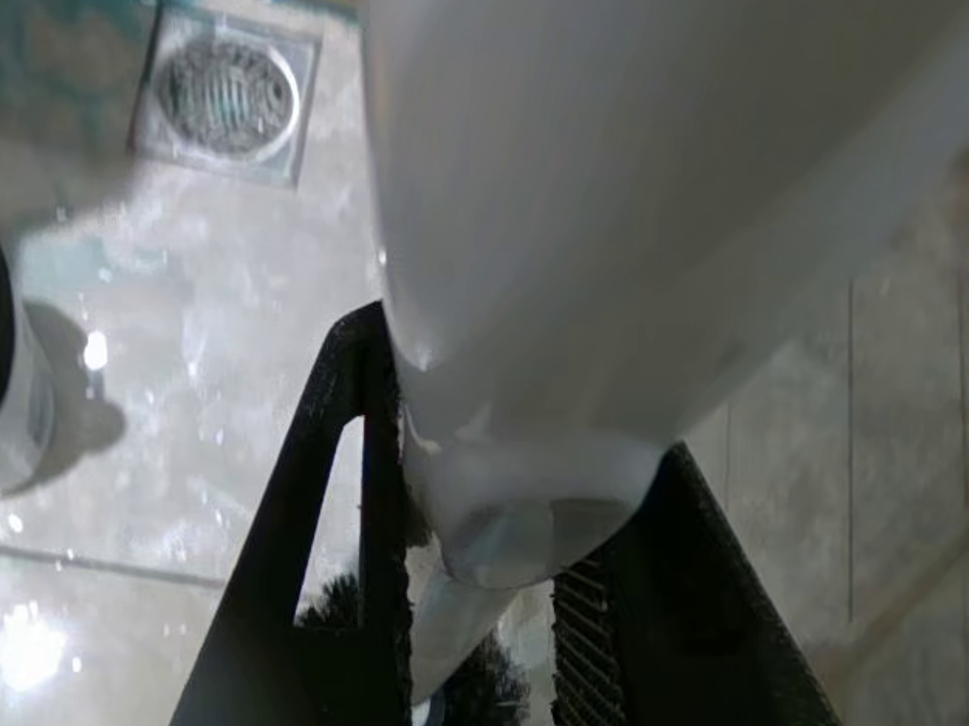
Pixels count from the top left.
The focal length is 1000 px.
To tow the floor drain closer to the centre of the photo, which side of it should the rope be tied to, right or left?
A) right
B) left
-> A
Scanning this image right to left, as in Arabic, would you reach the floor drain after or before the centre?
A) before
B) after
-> B
